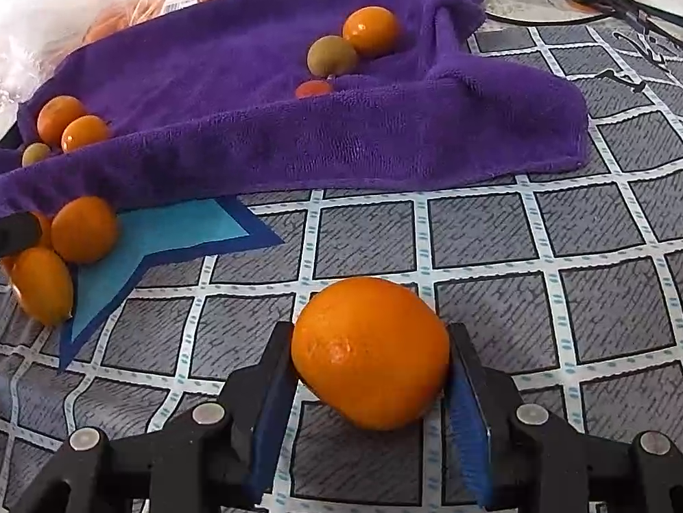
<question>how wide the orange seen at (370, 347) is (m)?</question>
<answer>0.038</answer>
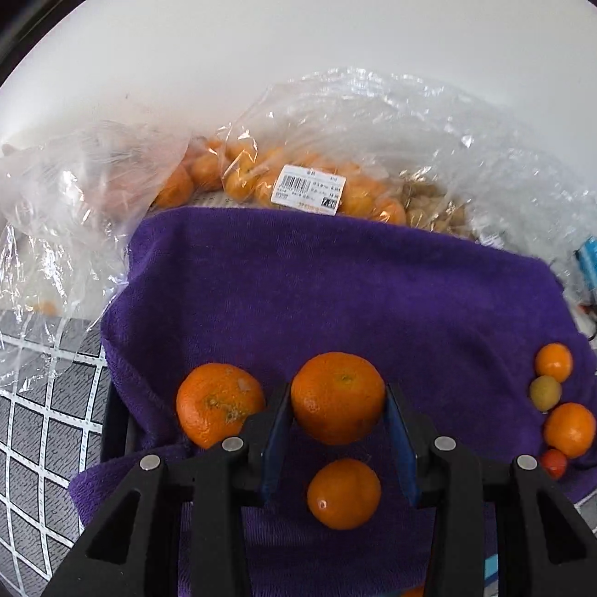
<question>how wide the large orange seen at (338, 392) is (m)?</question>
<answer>0.036</answer>
